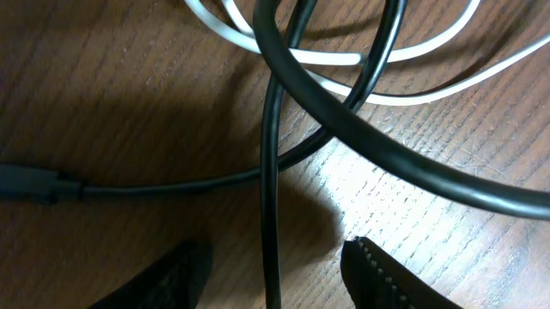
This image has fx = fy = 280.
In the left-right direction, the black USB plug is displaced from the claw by 2.7 inches to the left.
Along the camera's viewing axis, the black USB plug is 3.1 inches out.
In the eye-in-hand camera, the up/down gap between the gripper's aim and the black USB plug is 1.2 inches up.
